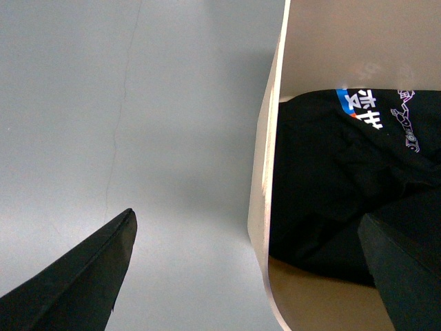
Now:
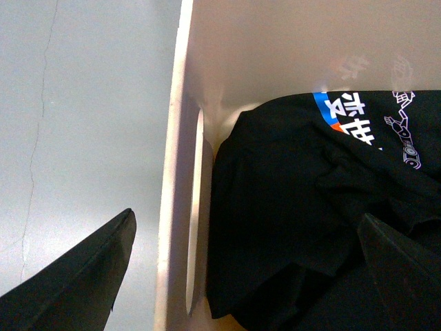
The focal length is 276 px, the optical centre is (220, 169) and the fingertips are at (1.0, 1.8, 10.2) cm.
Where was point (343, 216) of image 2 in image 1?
[354, 182]
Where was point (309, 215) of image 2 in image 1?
[328, 179]
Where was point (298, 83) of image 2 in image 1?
[324, 81]
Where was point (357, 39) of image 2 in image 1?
[371, 51]
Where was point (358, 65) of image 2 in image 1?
[372, 70]
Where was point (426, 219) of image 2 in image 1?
[417, 181]
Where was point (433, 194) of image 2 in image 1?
[427, 169]
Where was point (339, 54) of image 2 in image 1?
[358, 61]
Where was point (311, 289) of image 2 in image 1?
[328, 231]
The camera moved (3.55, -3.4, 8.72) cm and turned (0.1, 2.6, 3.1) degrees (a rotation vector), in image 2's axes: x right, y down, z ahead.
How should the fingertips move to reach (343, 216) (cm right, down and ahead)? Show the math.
Match in image 1: (354, 182)
Lens distortion: small
Without the rotation = (354, 182) rotated by (-0.1, -2.6, -3.1) degrees = (339, 175)
Disparity in y = 175 − 216 = -41 px
Pixels from centre = 175 − 169 = 6 px
Depth = (focal length × move down − pixels from centre × move ahead) / disparity = (276 × (-3.4) − 6 × 8.72) / (-41) = (-938.4 − 52.32) / (-41) = -990.72 / (-41) = 24.2 cm
Right of the camera = (x − centre x) × depth / focal length = (343 − 220) × 24.2 / 276 = 10.8 cm
Down from the camera = (y − centre y) × depth / focal length = (216 − 169) × 24.2 / 276 = 4.1 cm
Offset = (right, down, depth) − fingertips = (10.8, 4.1, 24.2) − (1.0, 1.8, 10.2) = (9.8, 2.3, 14.0) cm
Would the fingertips close on that exact spot? no
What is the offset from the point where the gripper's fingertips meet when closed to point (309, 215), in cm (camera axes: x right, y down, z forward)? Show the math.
Match in image 1: (328, 179)
Lens distortion: small
Without the rotation = (328, 179) rotated by (-0.1, -2.6, -3.1) degrees = (314, 174)
Disparity in y = 174 − 215 = -41 px
Pixels from centre = 174 − 169 = 5 px
Depth = (focal length × move down − pixels from centre × move ahead) / disparity = (276 × (-3.4) − 5 × 8.72) / (-41) = (-938.4 − 43.6) / (-41) = -982 / (-41) = 24.0 cm
Right of the camera = (x − centre x) × depth / focal length = (309 − 220) × 24.0 / 276 = 7.7 cm
Down from the camera = (y − centre y) × depth / focal length = (215 − 169) × 24.0 / 276 = 4.0 cm
Offset = (right, down, depth) − fingertips = (7.7, 4.0, 24.0) − (1.0, 1.8, 10.2) = (6.7, 2.2, 13.8) cm
Would the fingertips close on that exact spot? no
